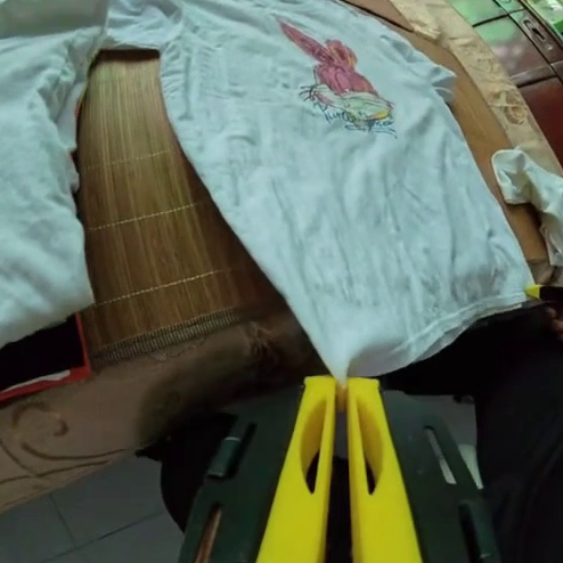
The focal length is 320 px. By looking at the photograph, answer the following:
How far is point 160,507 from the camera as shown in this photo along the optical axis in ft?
2.049

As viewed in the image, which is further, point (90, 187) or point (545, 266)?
point (545, 266)

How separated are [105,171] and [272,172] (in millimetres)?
168

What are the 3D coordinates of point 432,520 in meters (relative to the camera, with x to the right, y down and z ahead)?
(0.034, 0.053, 0.053)

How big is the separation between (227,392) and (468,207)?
0.486m

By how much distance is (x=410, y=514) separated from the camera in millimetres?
57

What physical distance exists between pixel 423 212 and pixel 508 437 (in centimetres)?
39.9

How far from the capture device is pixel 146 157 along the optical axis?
1.012ft

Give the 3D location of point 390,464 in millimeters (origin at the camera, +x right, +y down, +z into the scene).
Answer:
(28, 47, 71)

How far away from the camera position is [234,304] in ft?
0.926

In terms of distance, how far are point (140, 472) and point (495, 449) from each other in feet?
2.562

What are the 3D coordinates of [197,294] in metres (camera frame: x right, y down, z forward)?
(-0.071, 0.009, 0.274)

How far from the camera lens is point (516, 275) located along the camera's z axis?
485 millimetres

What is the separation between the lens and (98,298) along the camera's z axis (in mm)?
244

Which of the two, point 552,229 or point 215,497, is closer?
point 215,497

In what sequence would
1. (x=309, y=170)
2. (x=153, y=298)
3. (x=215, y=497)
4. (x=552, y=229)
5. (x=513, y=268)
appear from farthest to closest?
(x=552, y=229), (x=513, y=268), (x=309, y=170), (x=153, y=298), (x=215, y=497)

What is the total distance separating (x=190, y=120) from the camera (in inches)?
13.08

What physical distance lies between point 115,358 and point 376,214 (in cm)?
32.5

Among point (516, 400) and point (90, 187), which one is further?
point (516, 400)

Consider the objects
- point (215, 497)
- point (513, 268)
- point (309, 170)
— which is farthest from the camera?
point (513, 268)

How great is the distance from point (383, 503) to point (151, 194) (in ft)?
1.012

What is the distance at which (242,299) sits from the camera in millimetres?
287

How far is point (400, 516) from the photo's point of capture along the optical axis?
0.056 metres
